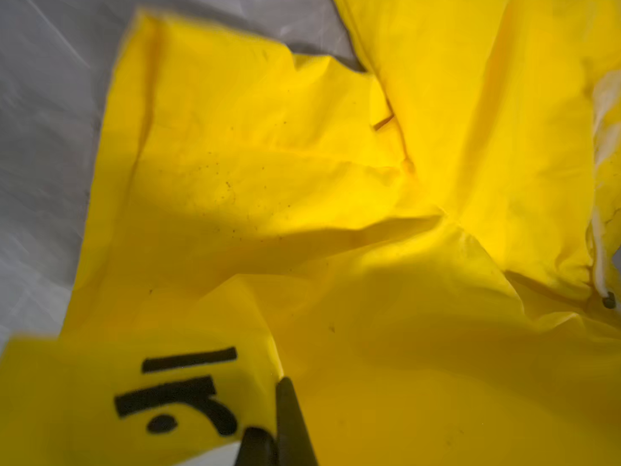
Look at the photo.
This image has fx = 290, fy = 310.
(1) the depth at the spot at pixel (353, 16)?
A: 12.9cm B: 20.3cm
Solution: B
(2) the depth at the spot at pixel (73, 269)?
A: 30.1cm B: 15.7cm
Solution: B
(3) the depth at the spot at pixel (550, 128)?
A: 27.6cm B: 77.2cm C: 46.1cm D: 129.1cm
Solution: A
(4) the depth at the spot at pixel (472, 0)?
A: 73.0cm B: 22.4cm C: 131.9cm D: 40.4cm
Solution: B
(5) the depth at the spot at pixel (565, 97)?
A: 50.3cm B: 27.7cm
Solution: B
